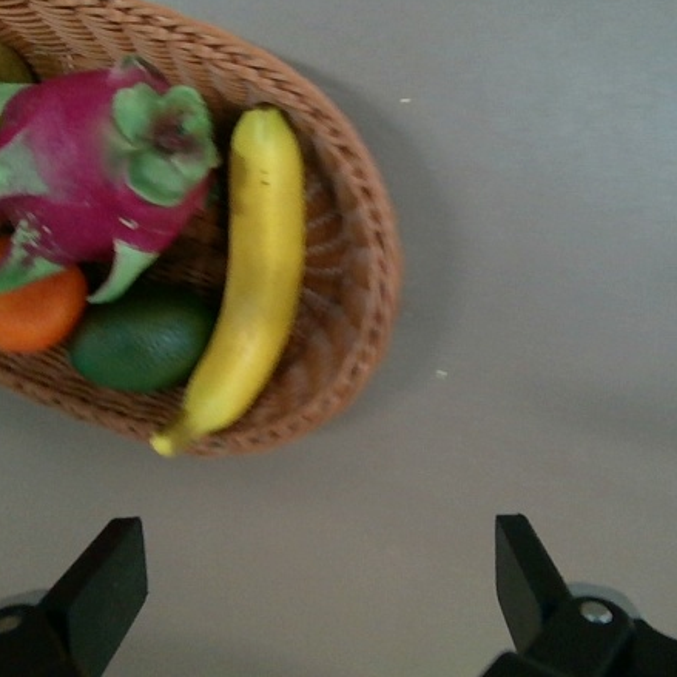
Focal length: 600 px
Input: If the camera turned toward the basket seen at (70, 22) and badly overshot, from which edge of the view would the basket seen at (70, 22) leave, right or left?
[1] left
[2] right
Output: [2]
Input: If you cut the picture in two and binned the half without the part of the basket seen at (70, 22), which half, right or left, did you bin?
[1] left
[2] right
Output: [2]
